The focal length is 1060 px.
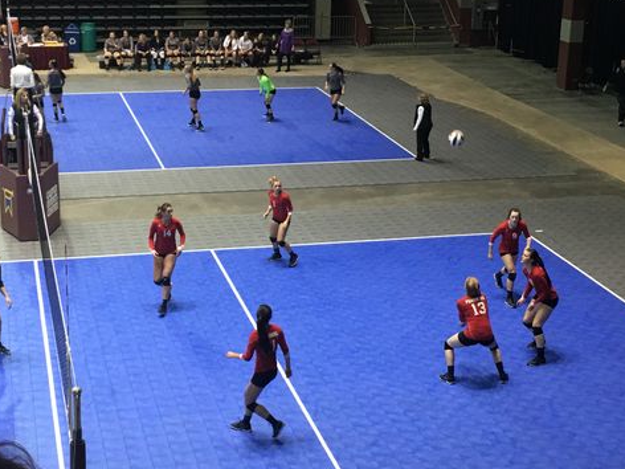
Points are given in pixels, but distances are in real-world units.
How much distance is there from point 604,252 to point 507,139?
9260 mm

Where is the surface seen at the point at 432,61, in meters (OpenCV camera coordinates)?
(4.73, -6.82, 41.62)

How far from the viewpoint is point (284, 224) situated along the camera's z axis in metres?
19.6

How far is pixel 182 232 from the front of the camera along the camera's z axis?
17310mm

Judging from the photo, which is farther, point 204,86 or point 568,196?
point 204,86

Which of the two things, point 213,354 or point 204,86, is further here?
point 204,86

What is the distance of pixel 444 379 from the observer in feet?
50.1

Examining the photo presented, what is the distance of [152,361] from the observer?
15.5m

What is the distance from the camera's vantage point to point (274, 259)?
65.9 ft

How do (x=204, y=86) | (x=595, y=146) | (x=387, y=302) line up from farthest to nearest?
(x=204, y=86), (x=595, y=146), (x=387, y=302)

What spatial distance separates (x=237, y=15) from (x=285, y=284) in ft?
90.1

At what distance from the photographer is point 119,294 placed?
1805 cm

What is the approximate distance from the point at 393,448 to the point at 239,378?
2798 millimetres

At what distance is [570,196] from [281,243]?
8.41 meters

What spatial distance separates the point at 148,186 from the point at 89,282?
628 centimetres

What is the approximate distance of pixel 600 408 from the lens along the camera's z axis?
14671mm

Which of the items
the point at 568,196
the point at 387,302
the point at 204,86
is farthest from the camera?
the point at 204,86

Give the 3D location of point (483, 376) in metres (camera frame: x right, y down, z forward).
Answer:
(2.50, 2.07, 15.48)

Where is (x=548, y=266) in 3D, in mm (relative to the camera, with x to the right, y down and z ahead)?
(4508, 617, 20256)

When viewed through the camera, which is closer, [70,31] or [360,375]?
[360,375]

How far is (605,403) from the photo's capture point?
14829 millimetres

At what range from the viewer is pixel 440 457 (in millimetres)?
13189

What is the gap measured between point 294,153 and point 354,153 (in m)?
1.59
